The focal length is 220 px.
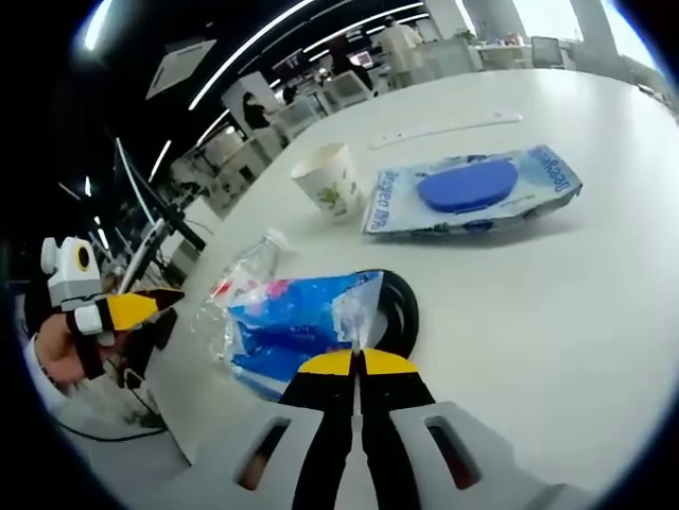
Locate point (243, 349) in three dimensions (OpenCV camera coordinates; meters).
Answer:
(-0.088, 0.082, 0.155)

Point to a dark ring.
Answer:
(401, 308)

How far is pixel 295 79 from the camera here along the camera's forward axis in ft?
8.443

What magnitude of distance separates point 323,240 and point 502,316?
210mm

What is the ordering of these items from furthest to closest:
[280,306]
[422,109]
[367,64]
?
[367,64] → [422,109] → [280,306]

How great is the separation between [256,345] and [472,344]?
0.511 ft

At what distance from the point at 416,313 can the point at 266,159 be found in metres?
4.211

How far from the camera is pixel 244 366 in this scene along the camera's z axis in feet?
0.489

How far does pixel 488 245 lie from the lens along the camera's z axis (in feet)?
0.525

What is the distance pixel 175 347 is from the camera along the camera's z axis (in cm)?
28.2

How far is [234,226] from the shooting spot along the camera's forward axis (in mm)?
487

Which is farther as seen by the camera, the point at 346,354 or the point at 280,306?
the point at 280,306

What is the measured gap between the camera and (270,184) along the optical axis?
22.46 inches

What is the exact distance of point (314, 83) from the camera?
263.4 centimetres

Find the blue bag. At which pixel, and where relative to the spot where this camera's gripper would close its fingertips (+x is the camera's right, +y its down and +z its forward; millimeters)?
[292,329], offset (-50, -2, 10)

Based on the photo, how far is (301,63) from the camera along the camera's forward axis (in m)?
2.377

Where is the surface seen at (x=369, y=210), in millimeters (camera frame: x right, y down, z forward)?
(20, -39, 233)

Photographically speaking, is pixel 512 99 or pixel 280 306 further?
pixel 512 99

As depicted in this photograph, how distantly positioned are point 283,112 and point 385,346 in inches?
119.82
